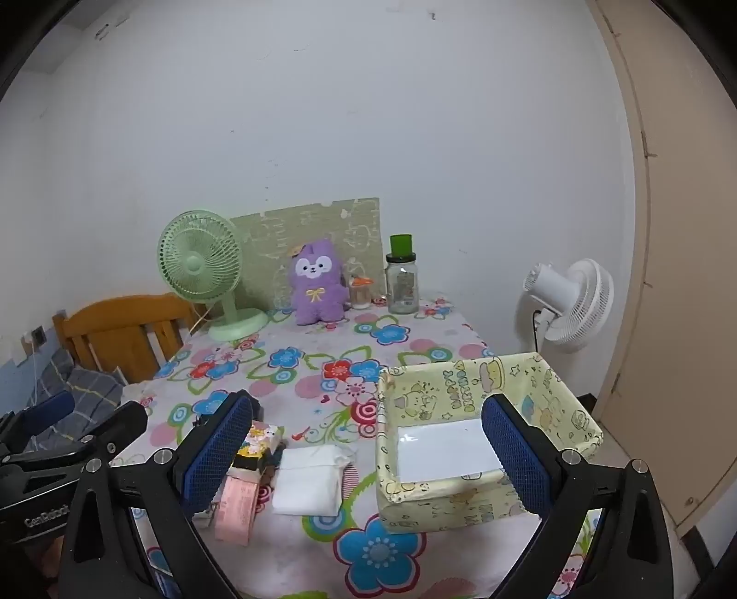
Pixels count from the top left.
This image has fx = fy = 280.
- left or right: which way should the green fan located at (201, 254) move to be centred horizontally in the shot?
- Right.
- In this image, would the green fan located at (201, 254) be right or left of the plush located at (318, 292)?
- Left.
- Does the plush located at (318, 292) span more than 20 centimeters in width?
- Nope.
